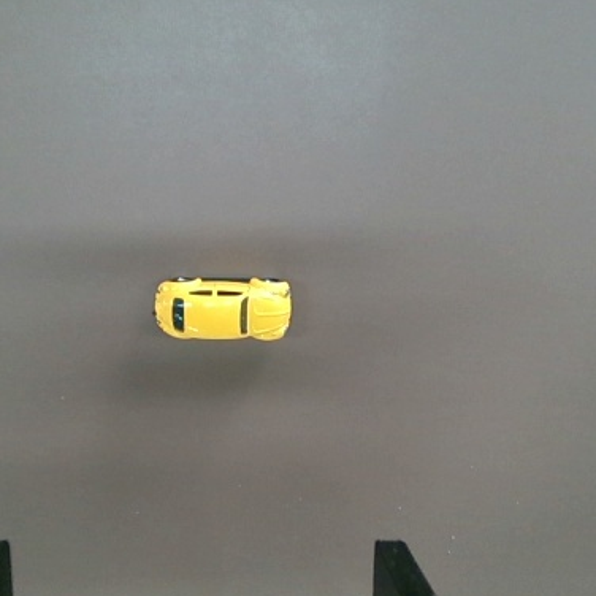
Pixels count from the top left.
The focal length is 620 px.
**Question:** The car on the left side of the tool? Write 1 for yes and 0 for no.
**Answer:** 1

**Question:** on the wrist cam picture how far up or down is the car from where the fingers aim
I need it in cm. Answer in a sentence.
**Answer:** In the wrist view, the vertical jog that puts the tool tip in line with the car is 4.7 cm up.

**Question:** Project the fingertip-to-car vector onto the approach axis: how long is it? I need it in cm. Answer in a sentence.
**Answer:** The forward offset of the car from the gripper's fingertips along the approach axis is 30.0 cm.

